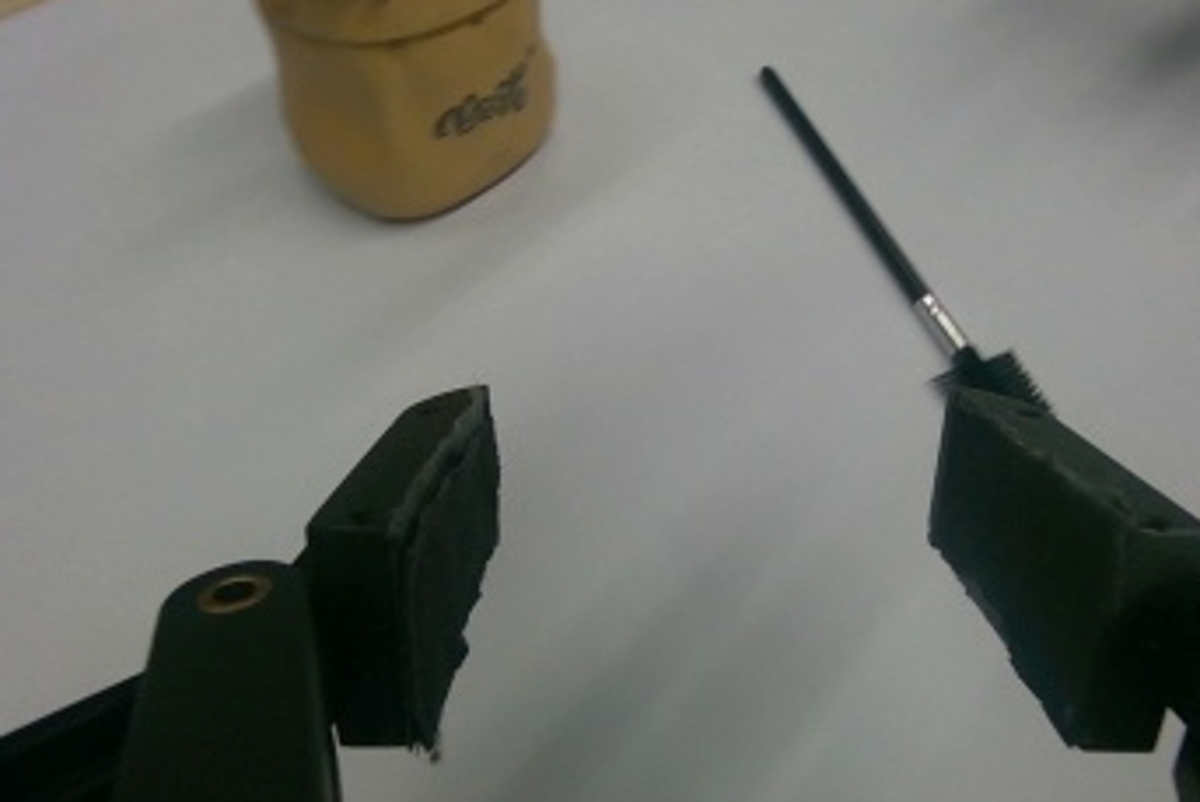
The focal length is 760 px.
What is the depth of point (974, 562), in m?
0.090
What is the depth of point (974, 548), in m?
0.090
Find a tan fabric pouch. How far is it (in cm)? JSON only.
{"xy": [418, 57], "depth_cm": 19.6}
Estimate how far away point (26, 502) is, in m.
0.188
